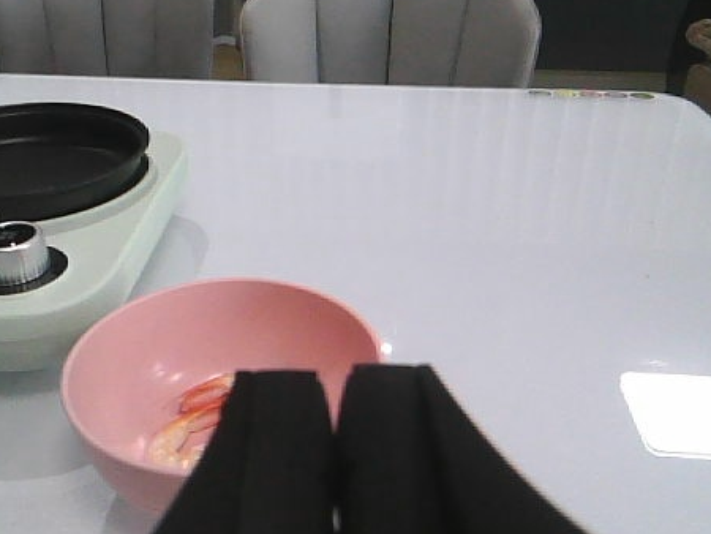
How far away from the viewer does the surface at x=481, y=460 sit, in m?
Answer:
0.088 metres
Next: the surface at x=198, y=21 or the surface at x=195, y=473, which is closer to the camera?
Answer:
The surface at x=195, y=473
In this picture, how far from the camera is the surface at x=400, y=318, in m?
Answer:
0.472 metres
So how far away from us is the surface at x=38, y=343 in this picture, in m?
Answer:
0.365 metres
